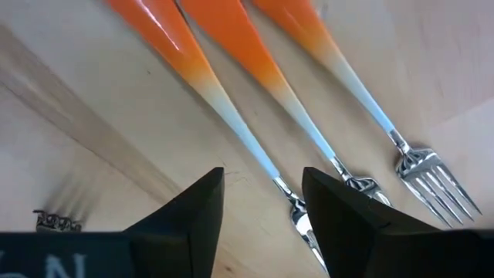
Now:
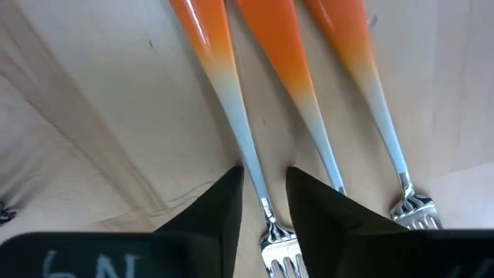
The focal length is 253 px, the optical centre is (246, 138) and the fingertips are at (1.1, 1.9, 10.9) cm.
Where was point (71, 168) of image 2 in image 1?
[112, 183]
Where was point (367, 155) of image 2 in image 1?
[357, 126]
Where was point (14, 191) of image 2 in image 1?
[76, 210]
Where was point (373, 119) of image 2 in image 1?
[352, 95]
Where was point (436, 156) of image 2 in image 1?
[422, 109]
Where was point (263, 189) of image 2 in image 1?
[274, 169]
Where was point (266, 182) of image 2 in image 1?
[274, 162]
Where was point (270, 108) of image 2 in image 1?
[257, 102]
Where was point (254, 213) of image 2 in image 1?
[271, 193]
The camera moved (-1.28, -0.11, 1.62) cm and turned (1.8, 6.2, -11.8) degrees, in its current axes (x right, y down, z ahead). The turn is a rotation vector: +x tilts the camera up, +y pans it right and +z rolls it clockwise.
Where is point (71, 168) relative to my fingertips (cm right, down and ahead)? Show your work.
In image 1: (112, 183)
Lens distortion: small
Corrected for the turn = (112, 183) rotated by (-1.8, -6.2, 11.8) degrees = (66, 161)
Disparity in y = 161 − 168 = -7 px, too small to triangulate
Estimated depth ≈ 10.4 cm
Right of the camera = (x − centre x) × depth ÷ focal length = (71 − 246) × 10.4 ÷ 253 = -7.2 cm
Down from the camera = (y − centre y) × depth ÷ focal length = (168 − 138) × 10.4 ÷ 253 = 1.2 cm
Offset = (right, down, depth) − fingertips = (-7.2, 1.2, 10.4) − (1.1, 1.9, 10.9) = (-8.3, -0.7, -0.5) cm
If I closed now, would that point be between the fingertips? no
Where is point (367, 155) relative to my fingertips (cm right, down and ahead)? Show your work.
In image 1: (357, 126)
Lens distortion: small
Corrected for the turn = (357, 126) rotated by (-1.8, -6.2, 11.8) degrees = (325, 154)
Disparity in x = 325 − 367 = -42 px
Pixels from centre = 325 − 246 = 79 px
Depth = (focal length × move right − pixels from centre × move ahead) ÷ disparity = (253 × (-1.28) − 79 × 1.62) ÷ (-42) = (-323.84 − 127.98) ÷ (-42) = -451.82 ÷ (-42) = 10.8 cm
Right of the camera = (x − centre x) × depth ÷ focal length = (367 − 246) × 10.8 ÷ 253 = 5.2 cm
Down from the camera = (y − centre y) × depth ÷ focal length = (155 − 138) × 10.8 ÷ 253 = 0.7 cm
Offset = (right, down, depth) − fingertips = (5.2, 0.7, 10.8) − (1.1, 1.9, 10.9) = (4.1, -1.2, -0.1) cm
If I closed now, would that point be between the fingertips? maybe
